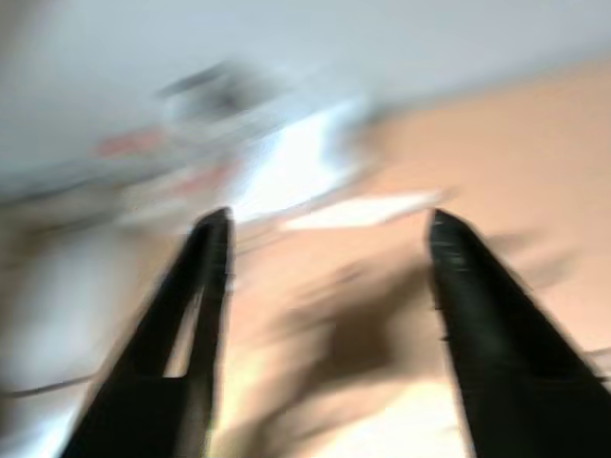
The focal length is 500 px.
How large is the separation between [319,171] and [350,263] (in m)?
0.136

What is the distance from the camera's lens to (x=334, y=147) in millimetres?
658

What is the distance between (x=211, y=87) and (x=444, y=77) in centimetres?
29.2

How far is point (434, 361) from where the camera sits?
0.465m

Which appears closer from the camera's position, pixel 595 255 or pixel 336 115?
pixel 595 255

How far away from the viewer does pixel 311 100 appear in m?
0.642

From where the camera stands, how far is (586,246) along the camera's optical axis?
0.398 m

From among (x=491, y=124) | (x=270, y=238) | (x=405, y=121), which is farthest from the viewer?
(x=270, y=238)

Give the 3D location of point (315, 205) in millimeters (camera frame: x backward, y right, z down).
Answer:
(-673, 12, -31)

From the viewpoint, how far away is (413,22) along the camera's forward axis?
1.585 feet

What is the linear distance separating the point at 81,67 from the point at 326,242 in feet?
1.236

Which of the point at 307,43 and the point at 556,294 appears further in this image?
the point at 307,43

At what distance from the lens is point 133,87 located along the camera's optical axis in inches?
25.78

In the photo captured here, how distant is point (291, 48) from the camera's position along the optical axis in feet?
1.821

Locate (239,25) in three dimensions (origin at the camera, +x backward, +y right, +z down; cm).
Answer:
(-53.5, -7.2, -21.6)

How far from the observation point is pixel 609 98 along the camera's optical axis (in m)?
0.423

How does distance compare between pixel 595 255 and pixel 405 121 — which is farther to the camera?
pixel 405 121

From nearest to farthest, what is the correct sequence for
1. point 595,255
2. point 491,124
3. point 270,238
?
point 595,255, point 491,124, point 270,238

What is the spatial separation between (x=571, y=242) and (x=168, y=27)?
463mm

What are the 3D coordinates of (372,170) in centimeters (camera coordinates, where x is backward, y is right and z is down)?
(-61.4, 8.0, -7.1)

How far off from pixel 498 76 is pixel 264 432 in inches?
18.61

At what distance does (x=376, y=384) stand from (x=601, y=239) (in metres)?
0.244

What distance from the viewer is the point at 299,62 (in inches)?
22.69
